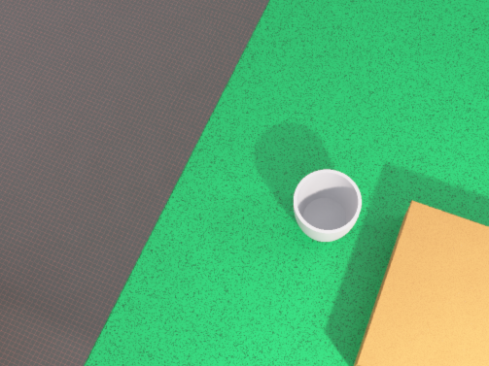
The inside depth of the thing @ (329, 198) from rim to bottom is 7.0 cm.
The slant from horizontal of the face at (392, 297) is 0°.
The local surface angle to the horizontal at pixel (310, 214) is 0°.
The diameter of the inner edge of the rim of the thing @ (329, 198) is 8.1 cm.
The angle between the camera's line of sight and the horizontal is 68°.
